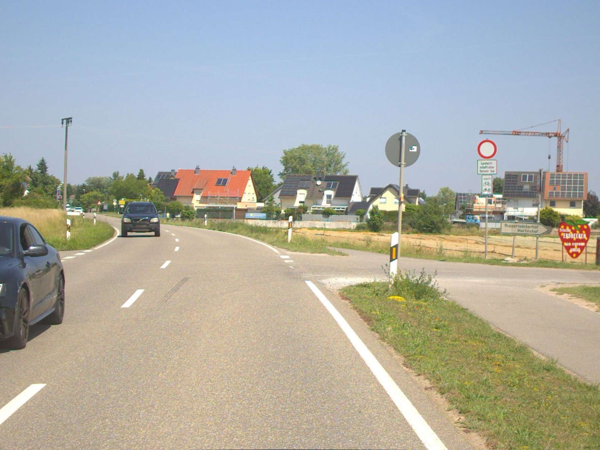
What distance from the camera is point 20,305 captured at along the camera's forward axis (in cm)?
1375

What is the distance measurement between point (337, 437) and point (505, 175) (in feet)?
98.6

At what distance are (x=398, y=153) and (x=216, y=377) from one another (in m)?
11.2

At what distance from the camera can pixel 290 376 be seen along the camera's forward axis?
37.2 feet

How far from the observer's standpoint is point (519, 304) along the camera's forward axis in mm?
22232

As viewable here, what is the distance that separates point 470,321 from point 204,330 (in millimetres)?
4345

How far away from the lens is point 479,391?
34.2ft

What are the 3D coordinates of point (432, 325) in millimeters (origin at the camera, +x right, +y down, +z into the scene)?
(1720, 1293, 16653)

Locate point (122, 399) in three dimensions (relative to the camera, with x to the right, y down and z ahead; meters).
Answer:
(-1.38, 1.34, 9.96)

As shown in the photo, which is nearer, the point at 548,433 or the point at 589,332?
the point at 548,433

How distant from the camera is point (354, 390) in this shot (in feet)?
35.0

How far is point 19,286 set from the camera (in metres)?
13.6

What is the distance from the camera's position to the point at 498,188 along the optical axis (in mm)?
38027

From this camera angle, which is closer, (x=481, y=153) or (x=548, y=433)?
(x=548, y=433)

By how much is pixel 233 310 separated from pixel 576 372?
607 centimetres

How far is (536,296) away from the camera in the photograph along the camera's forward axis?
24231 mm

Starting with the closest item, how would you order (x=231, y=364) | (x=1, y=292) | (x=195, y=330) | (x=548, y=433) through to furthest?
(x=548, y=433) → (x=231, y=364) → (x=1, y=292) → (x=195, y=330)

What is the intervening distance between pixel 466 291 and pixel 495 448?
1680 cm

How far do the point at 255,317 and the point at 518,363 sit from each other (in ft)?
15.9

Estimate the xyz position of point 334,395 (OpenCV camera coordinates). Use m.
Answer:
(0.28, 1.37, 10.40)

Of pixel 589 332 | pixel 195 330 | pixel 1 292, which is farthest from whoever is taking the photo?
pixel 589 332

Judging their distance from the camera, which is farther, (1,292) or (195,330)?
(195,330)

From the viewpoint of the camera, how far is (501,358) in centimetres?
1340
